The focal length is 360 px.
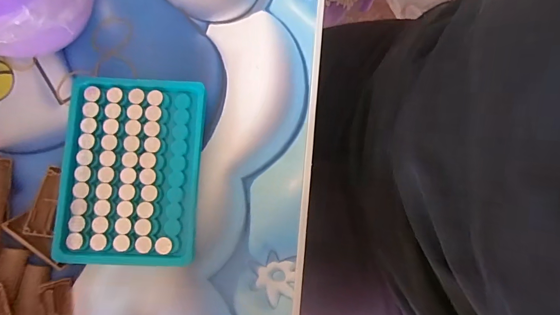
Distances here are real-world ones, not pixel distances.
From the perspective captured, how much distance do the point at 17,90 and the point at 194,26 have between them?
0.146 metres

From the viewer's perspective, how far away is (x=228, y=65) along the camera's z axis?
294 millimetres

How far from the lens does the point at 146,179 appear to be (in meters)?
0.256

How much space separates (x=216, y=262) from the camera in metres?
0.271

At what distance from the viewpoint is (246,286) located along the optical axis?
0.880ft

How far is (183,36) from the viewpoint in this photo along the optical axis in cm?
29.8

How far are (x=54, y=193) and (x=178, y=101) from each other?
0.111m

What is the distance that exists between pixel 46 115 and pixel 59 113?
10 mm

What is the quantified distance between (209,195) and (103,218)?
7.5 centimetres

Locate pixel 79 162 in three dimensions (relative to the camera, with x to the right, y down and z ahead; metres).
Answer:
(-0.140, 0.003, 0.255)

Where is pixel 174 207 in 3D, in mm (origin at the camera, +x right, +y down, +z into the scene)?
(-75, 35, 260)

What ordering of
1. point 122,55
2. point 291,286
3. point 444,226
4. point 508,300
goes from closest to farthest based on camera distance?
point 508,300 → point 444,226 → point 291,286 → point 122,55

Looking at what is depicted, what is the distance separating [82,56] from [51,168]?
94 mm

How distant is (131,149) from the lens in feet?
0.852

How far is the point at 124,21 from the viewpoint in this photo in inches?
11.70

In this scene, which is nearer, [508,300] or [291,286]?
[508,300]

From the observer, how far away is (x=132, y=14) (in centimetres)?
29.8

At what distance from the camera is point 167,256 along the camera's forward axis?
9.91 inches

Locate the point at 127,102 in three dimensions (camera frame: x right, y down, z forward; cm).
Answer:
(-11.1, -4.0, 26.5)

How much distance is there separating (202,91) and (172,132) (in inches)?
1.47

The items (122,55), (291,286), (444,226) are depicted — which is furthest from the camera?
(122,55)

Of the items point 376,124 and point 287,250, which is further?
point 376,124
